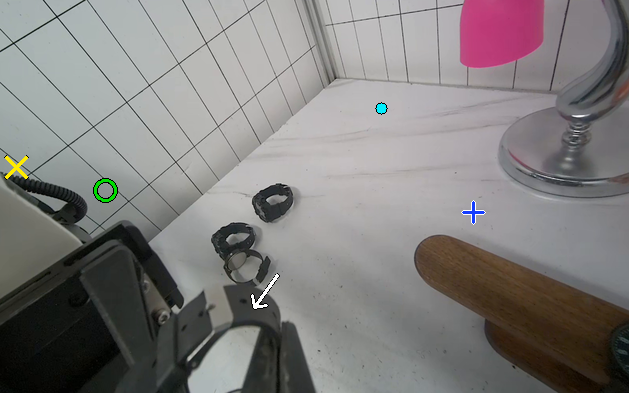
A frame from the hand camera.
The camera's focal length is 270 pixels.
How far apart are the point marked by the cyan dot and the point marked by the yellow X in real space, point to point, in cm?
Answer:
About 77.7 centimetres
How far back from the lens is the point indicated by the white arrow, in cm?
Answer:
About 8.5 centimetres
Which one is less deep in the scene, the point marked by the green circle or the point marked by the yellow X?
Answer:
The point marked by the yellow X
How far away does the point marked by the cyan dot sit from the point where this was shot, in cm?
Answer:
About 63.8 centimetres
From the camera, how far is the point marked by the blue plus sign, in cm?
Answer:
About 39.5 centimetres
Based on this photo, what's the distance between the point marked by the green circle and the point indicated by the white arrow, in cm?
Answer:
About 67.4 centimetres
